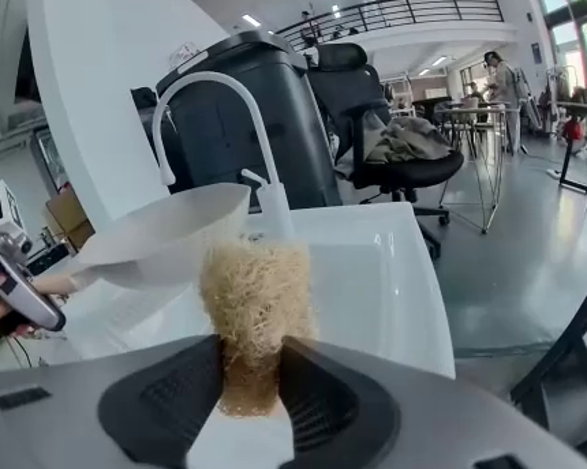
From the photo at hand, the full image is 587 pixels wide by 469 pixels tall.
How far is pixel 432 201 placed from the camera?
1434 mm

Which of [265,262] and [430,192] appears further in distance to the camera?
[430,192]

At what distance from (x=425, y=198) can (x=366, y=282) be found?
1.563 m

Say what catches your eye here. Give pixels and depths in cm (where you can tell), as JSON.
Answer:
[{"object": "curved white faucet", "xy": [275, 199], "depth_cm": 39.7}, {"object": "pan", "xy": [163, 233]}, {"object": "scrubber", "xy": [255, 300], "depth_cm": 9.1}]

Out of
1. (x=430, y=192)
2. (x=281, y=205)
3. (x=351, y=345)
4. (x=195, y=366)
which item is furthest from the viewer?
(x=430, y=192)

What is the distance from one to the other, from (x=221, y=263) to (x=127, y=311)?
0.429 meters

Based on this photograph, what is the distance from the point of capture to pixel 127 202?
0.499 m

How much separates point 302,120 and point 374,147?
0.488 m

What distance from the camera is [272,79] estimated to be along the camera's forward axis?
58.1 cm

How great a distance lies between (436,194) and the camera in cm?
149.6

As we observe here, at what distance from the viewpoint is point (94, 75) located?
0.349m

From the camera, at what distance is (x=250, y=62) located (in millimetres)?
548

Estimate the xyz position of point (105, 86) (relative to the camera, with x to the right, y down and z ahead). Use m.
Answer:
(-0.554, -0.473, 0.391)

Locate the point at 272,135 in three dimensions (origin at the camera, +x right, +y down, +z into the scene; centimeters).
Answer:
(-6.3, -33.3, 65.5)

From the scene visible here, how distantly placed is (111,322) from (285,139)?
70.8cm

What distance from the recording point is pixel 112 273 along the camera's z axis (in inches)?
6.90

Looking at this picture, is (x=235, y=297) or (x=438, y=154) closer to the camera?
(x=235, y=297)

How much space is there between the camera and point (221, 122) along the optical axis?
650mm
